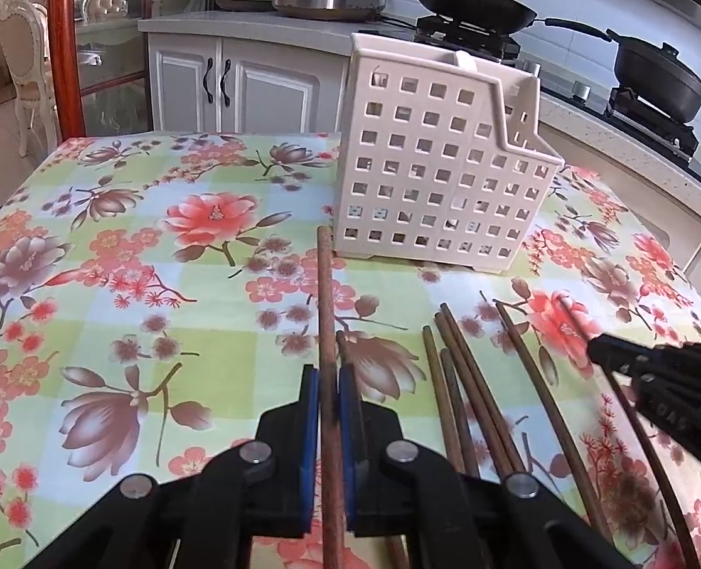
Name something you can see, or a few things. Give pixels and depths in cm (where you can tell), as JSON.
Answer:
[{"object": "white perforated utensil basket", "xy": [440, 171], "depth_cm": 23.5}, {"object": "reddish-brown chopstick", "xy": [325, 309]}]

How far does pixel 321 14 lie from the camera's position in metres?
0.85

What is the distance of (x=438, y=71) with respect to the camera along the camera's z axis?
0.614ft

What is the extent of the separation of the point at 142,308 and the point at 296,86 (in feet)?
2.32

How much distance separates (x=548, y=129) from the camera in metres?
0.53

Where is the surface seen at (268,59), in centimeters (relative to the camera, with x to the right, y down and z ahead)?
(-18.1, -51.1, 76.2)

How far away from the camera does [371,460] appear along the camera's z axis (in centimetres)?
7.6

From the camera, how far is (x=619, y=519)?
6.09 inches

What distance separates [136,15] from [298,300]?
4.619ft

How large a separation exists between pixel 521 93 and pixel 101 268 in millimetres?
345

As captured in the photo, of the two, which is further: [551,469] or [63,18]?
[63,18]

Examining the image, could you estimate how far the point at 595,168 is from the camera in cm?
51.7

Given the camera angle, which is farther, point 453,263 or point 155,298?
point 453,263

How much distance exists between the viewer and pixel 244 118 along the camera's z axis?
89.9 centimetres

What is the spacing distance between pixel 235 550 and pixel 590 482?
21.2 centimetres

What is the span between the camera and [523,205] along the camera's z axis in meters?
0.25

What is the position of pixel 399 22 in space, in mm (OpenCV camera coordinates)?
(160, -797, 981)

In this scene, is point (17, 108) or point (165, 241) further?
point (17, 108)
